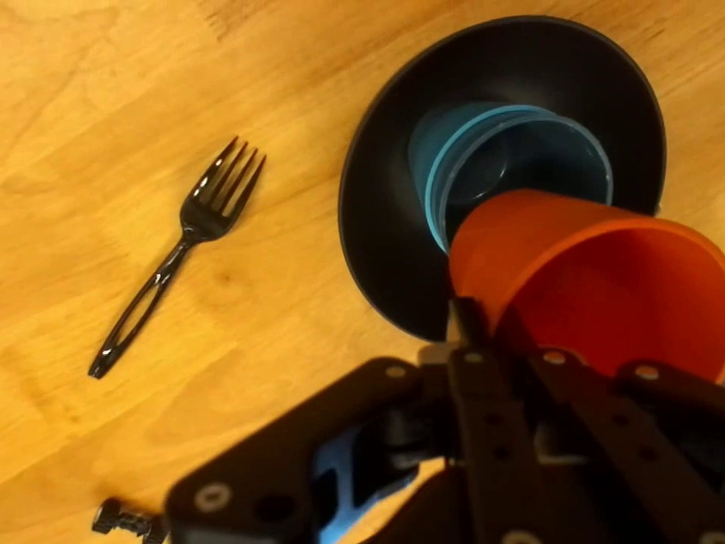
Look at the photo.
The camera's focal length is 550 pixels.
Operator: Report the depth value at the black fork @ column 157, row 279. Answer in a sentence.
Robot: The image puts the black fork @ column 157, row 279 at a depth of 33 cm.
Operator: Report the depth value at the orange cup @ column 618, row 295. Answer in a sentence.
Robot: The image puts the orange cup @ column 618, row 295 at a depth of 21 cm.
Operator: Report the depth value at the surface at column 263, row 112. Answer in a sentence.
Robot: The image puts the surface at column 263, row 112 at a depth of 30 cm.
